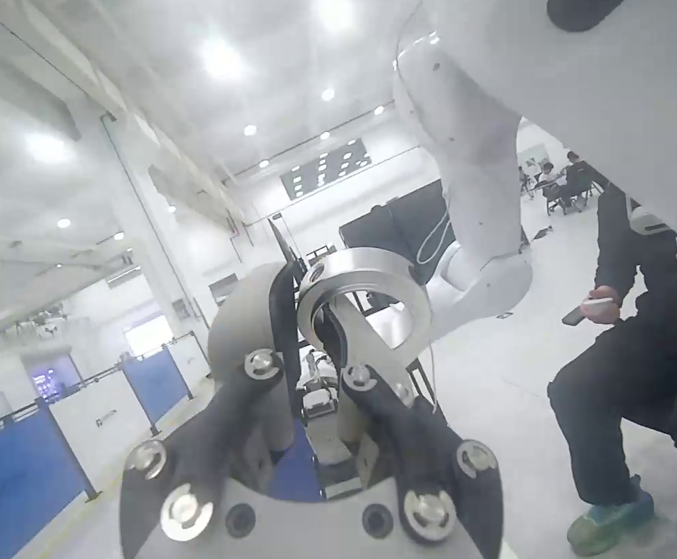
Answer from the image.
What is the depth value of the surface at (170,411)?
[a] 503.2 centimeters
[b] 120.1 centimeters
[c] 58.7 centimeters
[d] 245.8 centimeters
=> a
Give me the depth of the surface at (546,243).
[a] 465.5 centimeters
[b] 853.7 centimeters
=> a
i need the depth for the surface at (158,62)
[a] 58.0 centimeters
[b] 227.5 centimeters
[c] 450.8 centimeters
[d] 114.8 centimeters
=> c
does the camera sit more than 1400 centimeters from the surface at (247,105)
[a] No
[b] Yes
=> a
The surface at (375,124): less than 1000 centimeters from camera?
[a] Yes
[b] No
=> a
